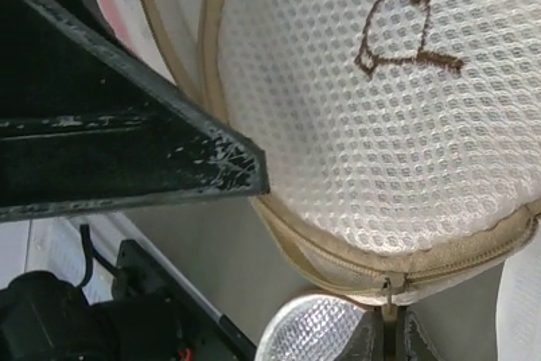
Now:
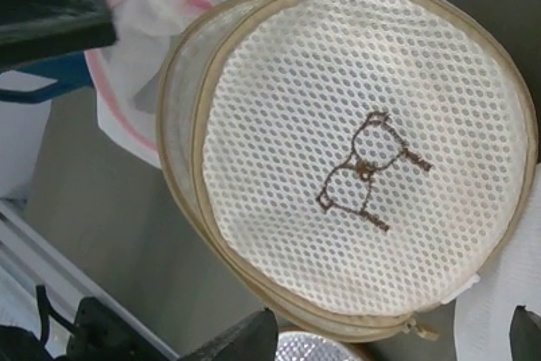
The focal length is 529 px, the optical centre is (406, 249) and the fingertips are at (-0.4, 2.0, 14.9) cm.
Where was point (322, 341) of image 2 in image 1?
[352, 308]
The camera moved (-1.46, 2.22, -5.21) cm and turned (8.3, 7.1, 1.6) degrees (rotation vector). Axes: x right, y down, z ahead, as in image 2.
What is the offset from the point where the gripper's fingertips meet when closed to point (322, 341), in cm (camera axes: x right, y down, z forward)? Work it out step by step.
Same point in image 1: (352, 308)
Lens distortion: small
Without the rotation = (352, 308) rotated by (-8.3, -7.1, -1.6) degrees = (285, 392)
Disparity in y = 392 - 341 = 51 px
Pixels from centre = 392 - 249 = 143 px
Depth = (focal length · move down - pixels from centre · move ahead) / disparity = (529 · 2.22 - 143 · (-5.21)) / 51 = (1174.38 - (-745.03)) / 51 = 1919.41 / 51 = 37.6 cm
Right of the camera = (x - centre x) · depth / focal length = (322 - 406) · 37.6 / 529 = -6.0 cm
Down from the camera = (y - centre y) · depth / focal length = (341 - 249) · 37.6 / 529 = 6.5 cm
Offset = (right, down, depth) - fingertips = (-6.0, 6.5, 37.6) - (-0.4, 2.0, 14.9) = (-5.6, 4.5, 22.7) cm
Between the fingers? no
